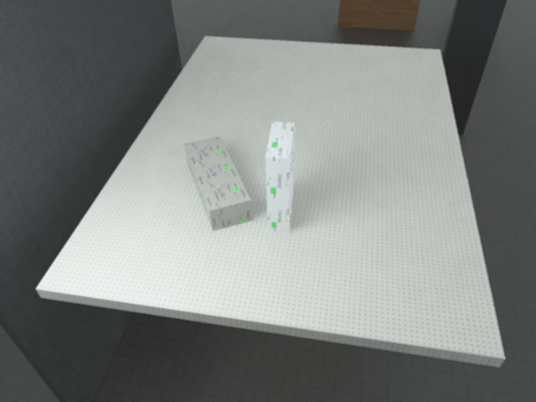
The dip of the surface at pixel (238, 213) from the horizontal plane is 90 deg.
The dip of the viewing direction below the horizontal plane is 43 deg.
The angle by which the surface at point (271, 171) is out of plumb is 0 deg.
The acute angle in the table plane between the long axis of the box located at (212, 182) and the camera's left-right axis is 70 deg.
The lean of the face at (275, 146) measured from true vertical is 90 deg.
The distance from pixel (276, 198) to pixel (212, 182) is 15.8 cm.
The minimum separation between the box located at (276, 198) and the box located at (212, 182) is 3.4 cm.
